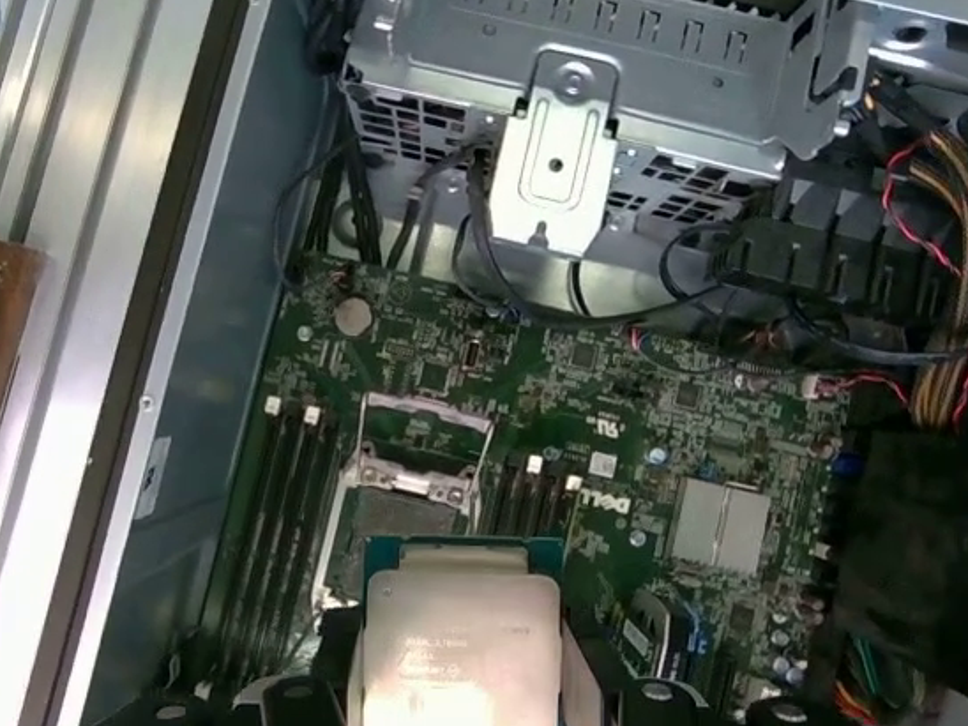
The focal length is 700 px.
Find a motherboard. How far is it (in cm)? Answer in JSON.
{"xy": [415, 415], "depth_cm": 36.9}
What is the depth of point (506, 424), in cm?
36.8
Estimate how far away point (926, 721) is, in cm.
29.1
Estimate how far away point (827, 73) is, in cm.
24.8
